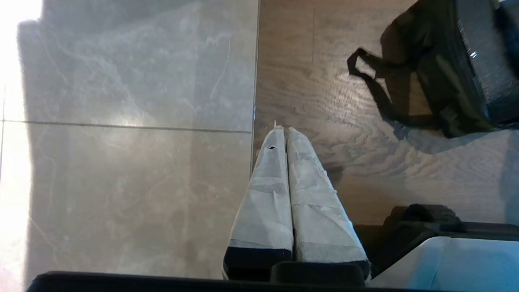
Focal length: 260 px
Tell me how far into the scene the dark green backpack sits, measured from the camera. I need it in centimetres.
44.1 centimeters
